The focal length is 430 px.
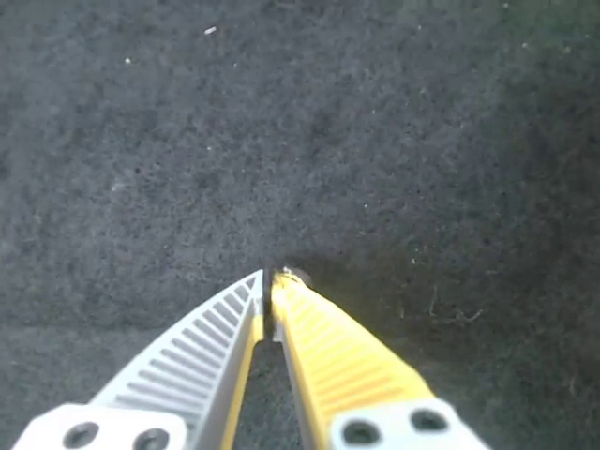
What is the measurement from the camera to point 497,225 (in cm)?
12.3

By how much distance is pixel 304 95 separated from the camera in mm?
119

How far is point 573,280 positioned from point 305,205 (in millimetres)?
82

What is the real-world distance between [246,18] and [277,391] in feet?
0.364

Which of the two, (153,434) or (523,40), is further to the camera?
(523,40)

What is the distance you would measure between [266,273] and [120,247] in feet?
0.148

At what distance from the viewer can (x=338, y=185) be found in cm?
12.2

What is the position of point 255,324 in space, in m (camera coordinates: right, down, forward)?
(-0.009, 0.028, 0.114)

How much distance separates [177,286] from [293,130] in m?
0.059

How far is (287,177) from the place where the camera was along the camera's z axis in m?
0.123

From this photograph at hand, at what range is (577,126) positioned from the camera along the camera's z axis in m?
0.117

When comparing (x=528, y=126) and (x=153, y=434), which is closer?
(x=153, y=434)

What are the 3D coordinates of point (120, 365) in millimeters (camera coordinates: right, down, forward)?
(-54, 47, 138)

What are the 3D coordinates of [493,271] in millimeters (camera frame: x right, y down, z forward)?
(60, 15, 126)

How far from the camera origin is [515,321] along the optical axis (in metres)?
0.128

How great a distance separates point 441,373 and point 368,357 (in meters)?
0.055

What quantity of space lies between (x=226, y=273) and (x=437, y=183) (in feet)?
0.220

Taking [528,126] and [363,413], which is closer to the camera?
[363,413]

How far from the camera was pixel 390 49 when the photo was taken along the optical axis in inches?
4.54

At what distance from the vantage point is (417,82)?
117mm

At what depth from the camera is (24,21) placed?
11.9 cm
